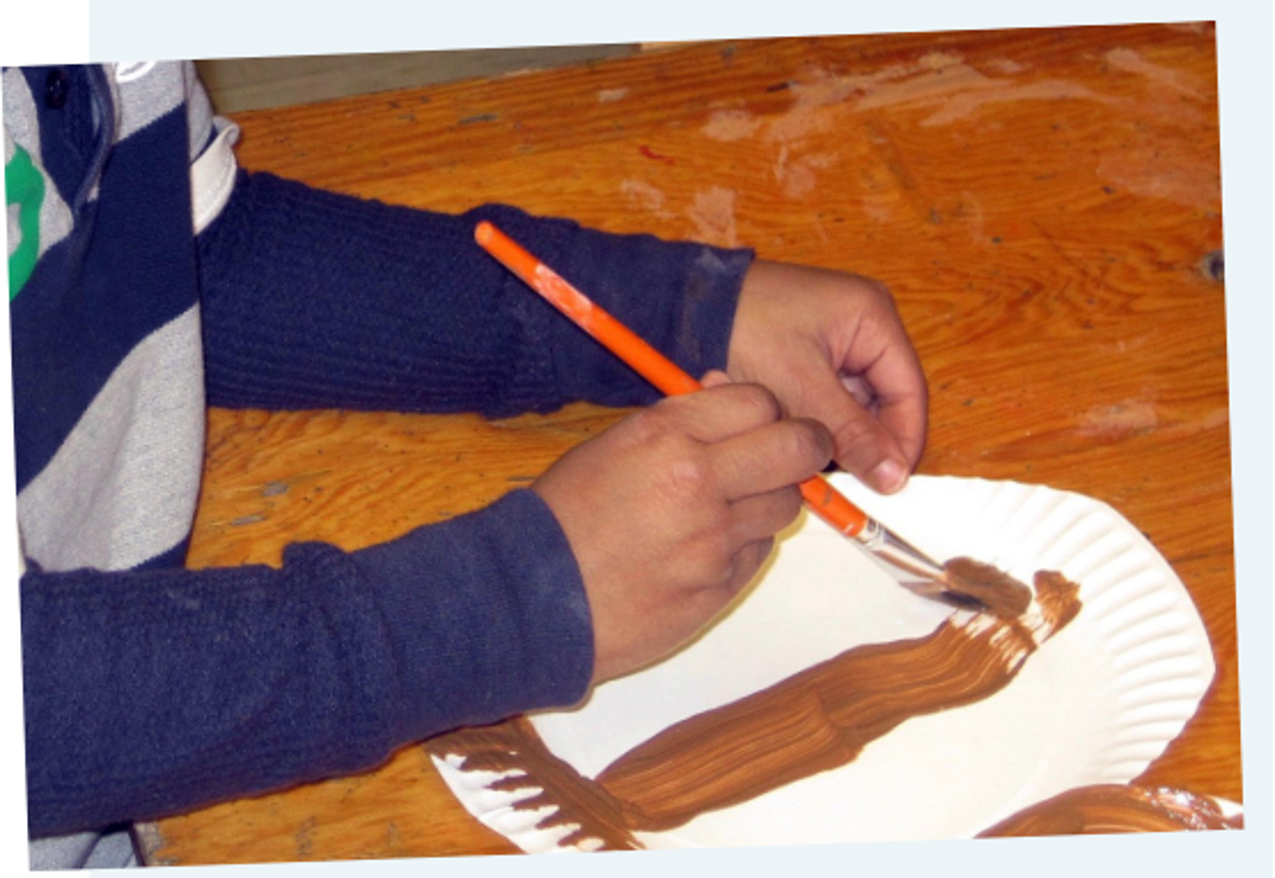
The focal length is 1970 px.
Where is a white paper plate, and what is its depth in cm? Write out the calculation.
Pixel: (945, 750)
Edges: (450, 785), (1193, 613)
Apparent size = √((1193 − 450)² + (785 − 613)²) = 763 px
Actual size ≈ 20.6 cm
Depth = focal length × actual size ÷ apparent size = 1970 × 20.6 ÷ 763 = 53.2 cm
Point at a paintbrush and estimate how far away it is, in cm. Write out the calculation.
Pixel: (815, 489)
Edges: (475, 232), (1021, 613)
Apparent size = √((1021 − 475)² + (613 − 232)²) = 666 px
Actual size ≈ 18.3 cm
Depth = focal length × actual size ÷ apparent size = 1970 × 18.3 ÷ 666 = 54.1 cm
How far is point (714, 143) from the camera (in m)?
0.624
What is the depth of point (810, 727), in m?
0.527
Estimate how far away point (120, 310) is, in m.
0.530
